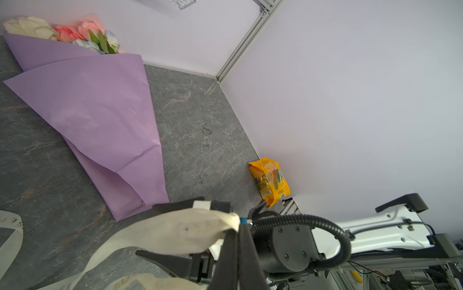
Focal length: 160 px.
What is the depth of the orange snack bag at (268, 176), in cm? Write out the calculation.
True size ≈ 17.1 cm
Edge pixels: (261, 159), (278, 199)
Size in the image = √((278 − 261)² + (199 − 159)²) = 43 px
Distance = focal length × true size ÷ size in the image = 160 × 17.1 ÷ 43 = 63.6 cm
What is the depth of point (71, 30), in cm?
41.8
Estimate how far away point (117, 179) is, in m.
0.351
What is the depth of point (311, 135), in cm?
71.1
